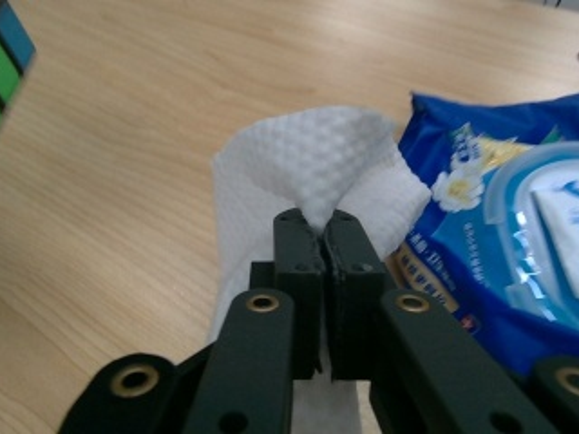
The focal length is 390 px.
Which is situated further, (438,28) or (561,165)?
(438,28)

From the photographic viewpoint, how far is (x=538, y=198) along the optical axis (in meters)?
0.164

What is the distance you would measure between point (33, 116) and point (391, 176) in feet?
0.789

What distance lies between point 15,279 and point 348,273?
16.8 cm

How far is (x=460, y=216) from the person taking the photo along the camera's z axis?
17.6 cm

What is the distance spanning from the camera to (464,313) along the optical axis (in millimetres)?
147

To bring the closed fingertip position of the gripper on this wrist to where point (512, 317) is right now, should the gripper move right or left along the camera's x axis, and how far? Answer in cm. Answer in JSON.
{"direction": "right", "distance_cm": 6.8}

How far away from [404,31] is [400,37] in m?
0.011

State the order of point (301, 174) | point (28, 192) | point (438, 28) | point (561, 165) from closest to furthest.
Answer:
point (301, 174), point (561, 165), point (28, 192), point (438, 28)

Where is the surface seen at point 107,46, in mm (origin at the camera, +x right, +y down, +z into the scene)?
(-145, -136, 308)

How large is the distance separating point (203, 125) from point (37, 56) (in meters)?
0.163

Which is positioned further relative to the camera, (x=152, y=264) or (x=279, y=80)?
(x=279, y=80)

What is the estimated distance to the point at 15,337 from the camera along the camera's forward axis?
157mm

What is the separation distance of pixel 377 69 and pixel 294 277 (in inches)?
10.12

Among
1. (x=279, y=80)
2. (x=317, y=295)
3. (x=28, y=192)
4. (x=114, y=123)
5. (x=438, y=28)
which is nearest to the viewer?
(x=317, y=295)

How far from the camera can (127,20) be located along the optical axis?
337 mm

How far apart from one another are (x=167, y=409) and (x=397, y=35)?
346mm

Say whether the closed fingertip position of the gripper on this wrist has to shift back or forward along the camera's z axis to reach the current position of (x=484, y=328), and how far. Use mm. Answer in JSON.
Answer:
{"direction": "forward", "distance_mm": 25}

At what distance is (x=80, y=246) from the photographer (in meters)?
0.186

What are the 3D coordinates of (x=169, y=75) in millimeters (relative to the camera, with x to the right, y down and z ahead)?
(-87, -103, 283)

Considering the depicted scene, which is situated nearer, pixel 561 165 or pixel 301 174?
pixel 301 174

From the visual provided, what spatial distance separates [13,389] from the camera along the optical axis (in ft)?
0.473

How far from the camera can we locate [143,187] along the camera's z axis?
0.212 meters

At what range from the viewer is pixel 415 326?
0.207 ft

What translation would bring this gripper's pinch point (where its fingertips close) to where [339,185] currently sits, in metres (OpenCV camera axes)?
(0.007, -0.015, -0.007)

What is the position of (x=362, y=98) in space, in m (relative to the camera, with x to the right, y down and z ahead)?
(0.050, -0.081, 0.269)

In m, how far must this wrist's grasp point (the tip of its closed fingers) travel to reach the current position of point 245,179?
0.030
